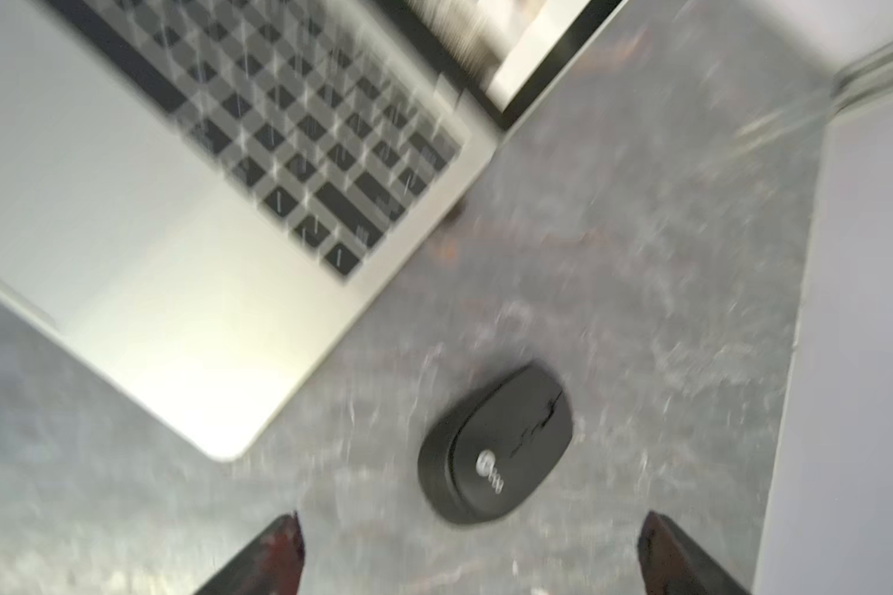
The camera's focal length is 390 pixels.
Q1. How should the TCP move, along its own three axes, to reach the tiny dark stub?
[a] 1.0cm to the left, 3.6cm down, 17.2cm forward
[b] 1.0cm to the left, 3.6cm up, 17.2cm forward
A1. [b]

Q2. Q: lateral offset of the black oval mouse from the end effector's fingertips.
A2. 1.4cm to the right

